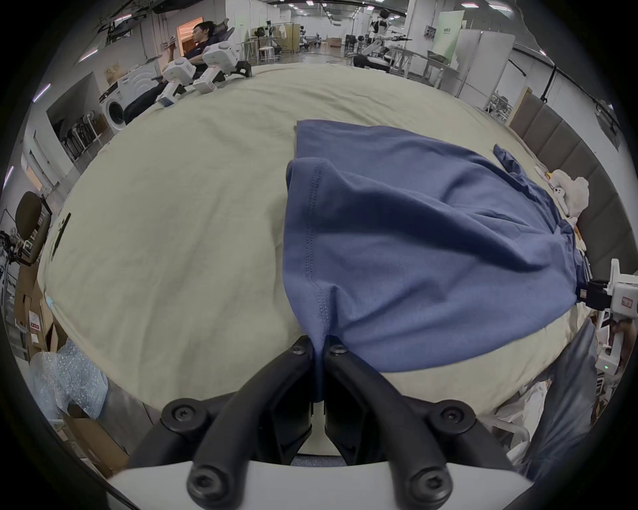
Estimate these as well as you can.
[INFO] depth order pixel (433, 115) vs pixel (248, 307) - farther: pixel (433, 115)
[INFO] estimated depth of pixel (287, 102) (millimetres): 267
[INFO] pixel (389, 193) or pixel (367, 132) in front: pixel (389, 193)
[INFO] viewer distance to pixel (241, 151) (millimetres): 190
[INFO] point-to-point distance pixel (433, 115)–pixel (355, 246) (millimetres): 460
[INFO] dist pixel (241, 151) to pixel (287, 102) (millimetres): 177
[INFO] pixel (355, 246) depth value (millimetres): 140
